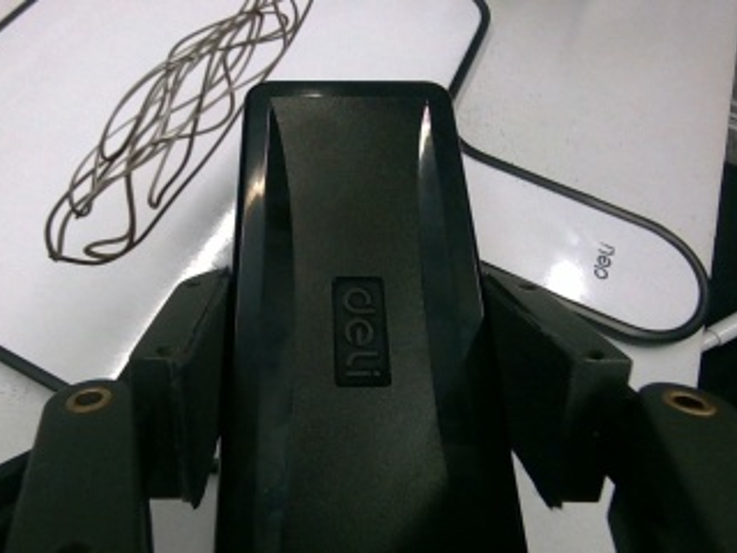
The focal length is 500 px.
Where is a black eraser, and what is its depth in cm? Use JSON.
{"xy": [346, 335], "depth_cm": 8.1}
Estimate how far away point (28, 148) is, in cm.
16.1
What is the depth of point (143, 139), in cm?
16.3
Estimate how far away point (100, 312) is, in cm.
13.7
